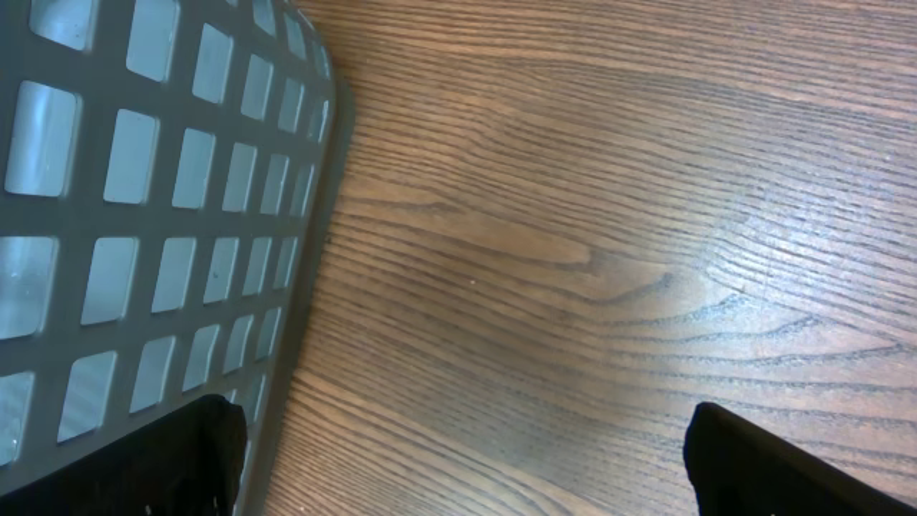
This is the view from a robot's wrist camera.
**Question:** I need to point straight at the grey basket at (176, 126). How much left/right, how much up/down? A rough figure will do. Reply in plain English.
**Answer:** Centering the claw on the grey basket means moving it 9 centimeters left and 5 centimeters up.

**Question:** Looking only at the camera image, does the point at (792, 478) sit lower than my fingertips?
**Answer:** Yes.

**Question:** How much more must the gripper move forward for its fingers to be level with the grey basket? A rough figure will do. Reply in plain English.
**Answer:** The gripper's remaining advance to be level with the grey basket is 7 centimeters.

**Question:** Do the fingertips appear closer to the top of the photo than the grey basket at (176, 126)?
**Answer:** No.

